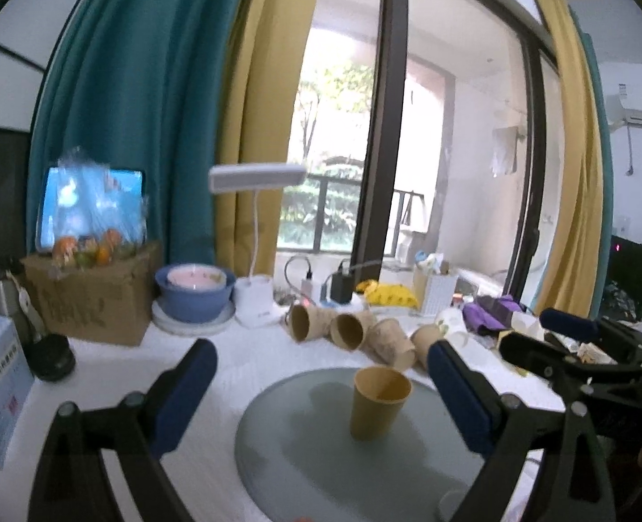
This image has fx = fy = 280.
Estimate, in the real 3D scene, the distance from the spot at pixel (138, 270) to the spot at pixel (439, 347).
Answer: approx 442 mm
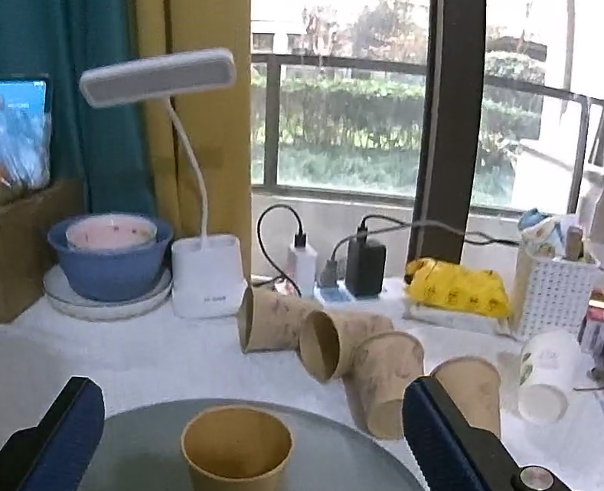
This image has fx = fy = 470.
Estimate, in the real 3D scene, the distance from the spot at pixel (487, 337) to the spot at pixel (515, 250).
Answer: approx 135 mm
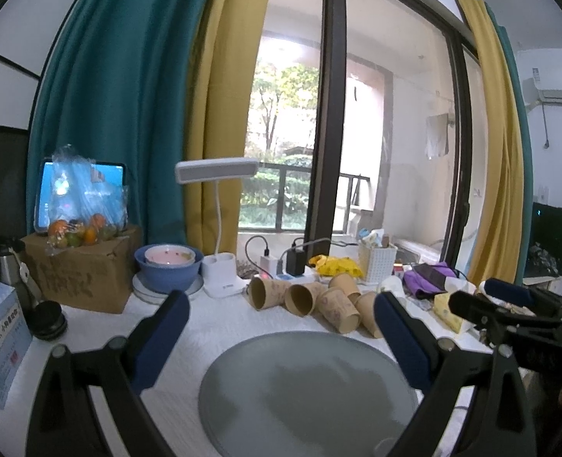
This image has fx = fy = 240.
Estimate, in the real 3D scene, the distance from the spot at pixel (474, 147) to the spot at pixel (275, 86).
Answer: approx 1163 mm
